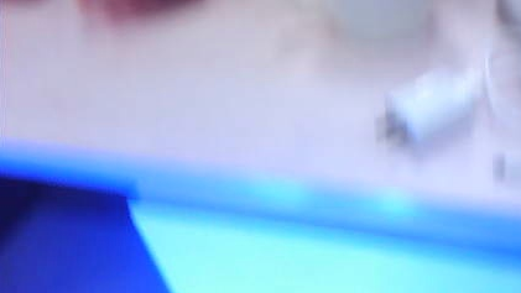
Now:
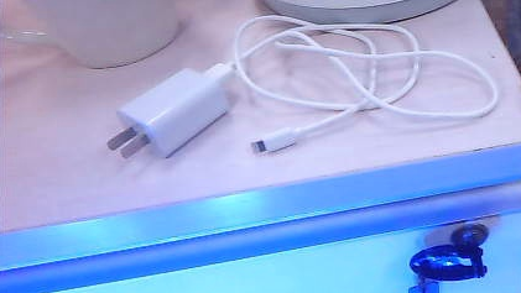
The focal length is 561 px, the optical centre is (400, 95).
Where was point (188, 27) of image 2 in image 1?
[435, 17]
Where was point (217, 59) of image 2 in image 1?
[460, 58]
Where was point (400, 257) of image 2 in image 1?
out of view
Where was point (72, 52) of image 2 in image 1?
[342, 21]
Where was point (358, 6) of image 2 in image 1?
out of view
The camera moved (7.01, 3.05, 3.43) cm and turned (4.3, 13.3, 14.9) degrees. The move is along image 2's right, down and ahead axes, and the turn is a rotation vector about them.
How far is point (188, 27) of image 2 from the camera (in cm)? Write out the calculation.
Match in image 1: (435, 17)
Lens distortion: small
Corrected for the turn = (435, 17) rotated by (-4.3, -13.3, -14.9) degrees = (289, 69)
Parallax in x = 289 - 188 = 101 px
Pixels from centre = 289 - 400 = -111 px
Depth = (focal length * move right - pixels from centre * move ahead) / parallax = (561 * 7.01 - (-111) * 3.43) / 101 = (3932.61 - (-380.73)) / 101 = 4313.34 / 101 = 42.7 cm
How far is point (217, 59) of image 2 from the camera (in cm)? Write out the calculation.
Match in image 1: (460, 58)
Lens distortion: small
Corrected for the turn = (460, 58) rotated by (-4.3, -13.3, -14.9) degrees = (324, 103)
Parallax in x = 324 - 217 = 107 px
Pixels from centre = 324 - 400 = -76 px
Depth = (focal length * move right - pixels from centre * move ahead) / parallax = (561 * 7.01 - (-76) * 3.43) / 107 = (3932.61 - (-260.68)) / 107 = 4193.29 / 107 = 39.2 cm
